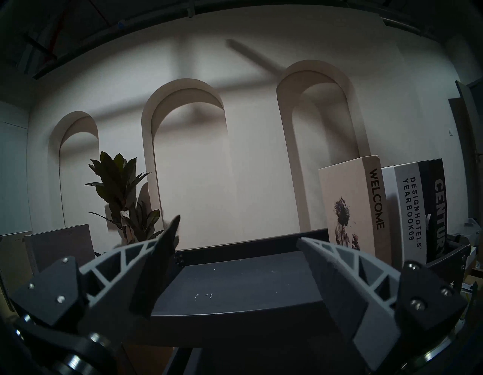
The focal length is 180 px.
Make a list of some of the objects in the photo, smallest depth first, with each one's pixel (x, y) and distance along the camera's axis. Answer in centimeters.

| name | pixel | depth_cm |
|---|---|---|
| white book | [403, 186] | 23.7 |
| beige book | [353, 193] | 27.6 |
| green potted plant | [117, 187] | 140.7 |

